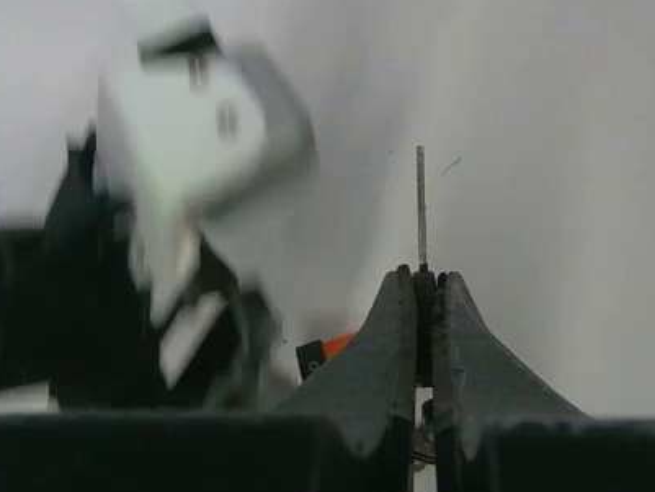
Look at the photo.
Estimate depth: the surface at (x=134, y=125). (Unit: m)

about 0.192 metres

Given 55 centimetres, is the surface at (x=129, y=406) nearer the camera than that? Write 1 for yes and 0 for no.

1

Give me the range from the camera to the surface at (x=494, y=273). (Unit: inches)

about 17.2 inches

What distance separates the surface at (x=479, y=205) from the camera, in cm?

about 45.5 centimetres

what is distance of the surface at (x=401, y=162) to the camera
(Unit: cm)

about 48.0 centimetres

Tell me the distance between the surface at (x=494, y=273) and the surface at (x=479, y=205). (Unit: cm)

about 4.8 centimetres

